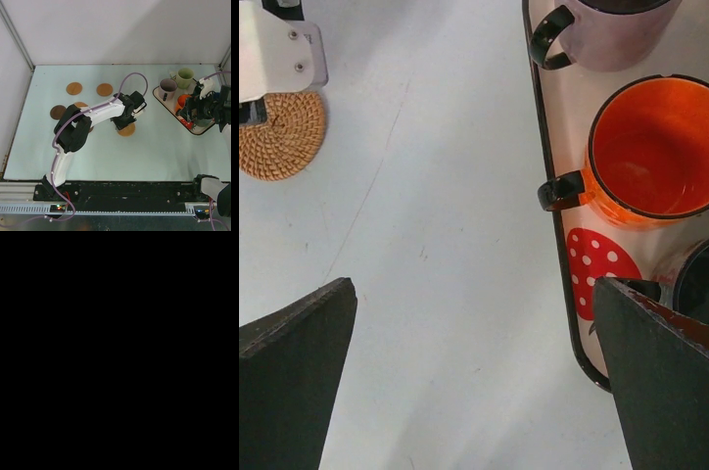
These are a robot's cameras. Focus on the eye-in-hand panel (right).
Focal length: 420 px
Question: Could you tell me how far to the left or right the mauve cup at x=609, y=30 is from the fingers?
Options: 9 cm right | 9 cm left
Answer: 9 cm right

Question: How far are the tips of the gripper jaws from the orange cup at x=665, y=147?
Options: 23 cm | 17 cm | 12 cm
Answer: 23 cm

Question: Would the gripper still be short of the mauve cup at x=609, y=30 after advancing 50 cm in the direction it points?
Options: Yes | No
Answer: No

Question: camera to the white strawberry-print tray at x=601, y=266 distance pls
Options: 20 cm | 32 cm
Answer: 32 cm

